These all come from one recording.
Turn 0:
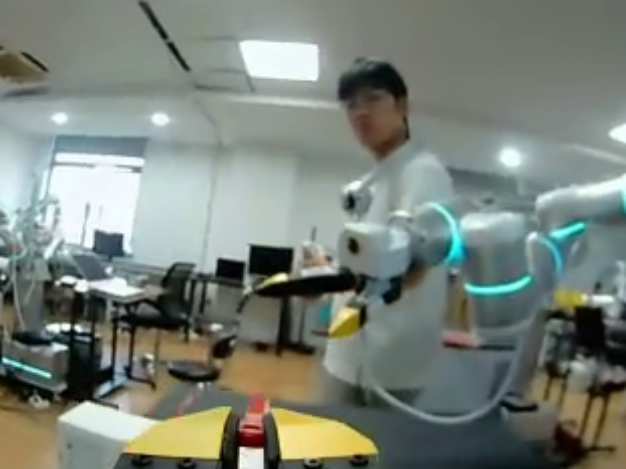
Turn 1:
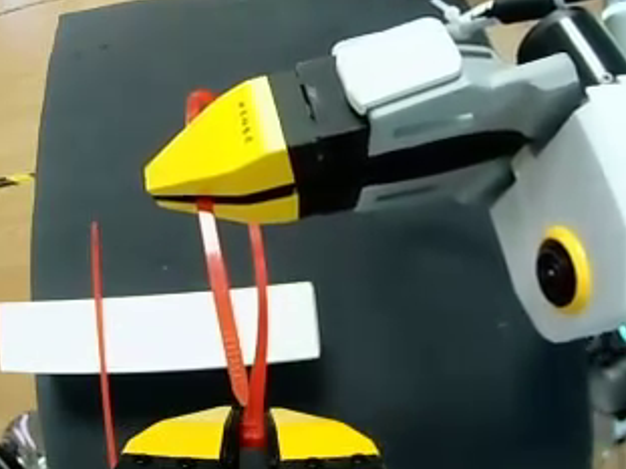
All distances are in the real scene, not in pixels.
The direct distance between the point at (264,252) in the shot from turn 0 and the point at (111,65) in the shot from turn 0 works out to 263 cm.
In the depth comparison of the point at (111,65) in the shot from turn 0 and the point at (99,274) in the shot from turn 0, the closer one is the point at (99,274) in the shot from turn 0.
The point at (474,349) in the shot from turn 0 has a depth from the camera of 180 cm.
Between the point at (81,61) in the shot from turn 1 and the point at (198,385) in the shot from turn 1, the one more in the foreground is the point at (198,385) in the shot from turn 1.
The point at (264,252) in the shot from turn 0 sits 485 cm from the camera.
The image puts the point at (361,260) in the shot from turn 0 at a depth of 56 cm.
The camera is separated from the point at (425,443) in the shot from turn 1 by 43 cm.
